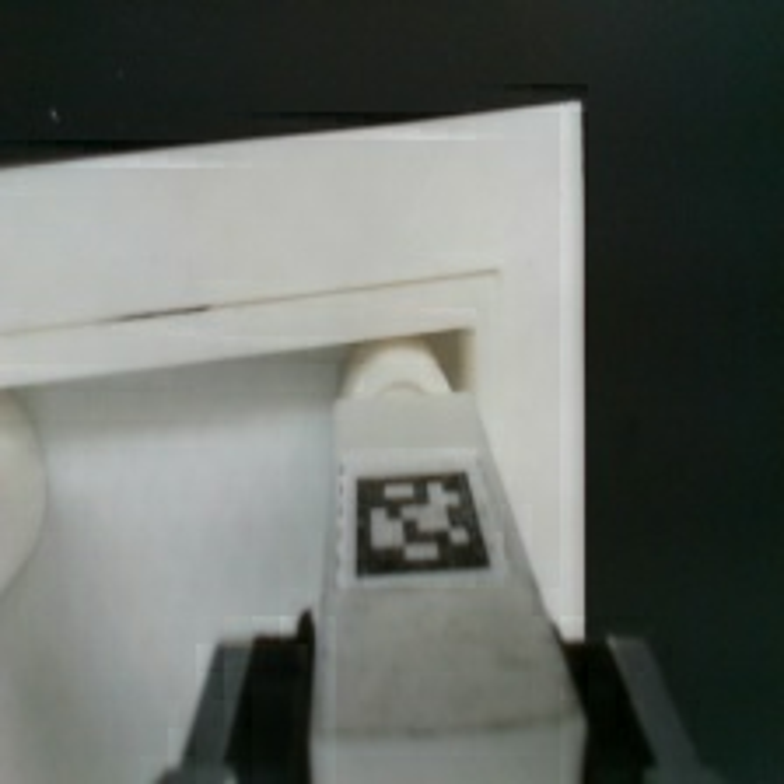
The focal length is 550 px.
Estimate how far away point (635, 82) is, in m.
0.16
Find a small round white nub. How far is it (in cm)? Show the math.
Location: (400, 365)
Opposite edges: (347, 370), (437, 366)
Size in the image = √((437 - 347)² + (370 - 366)²) = 90 px
Real size ≈ 2.3 cm
Depth = focal length · real size / size in the image = 550 · 2.3 / 90 = 14.1 cm
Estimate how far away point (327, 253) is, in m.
0.13
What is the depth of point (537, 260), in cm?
13.5
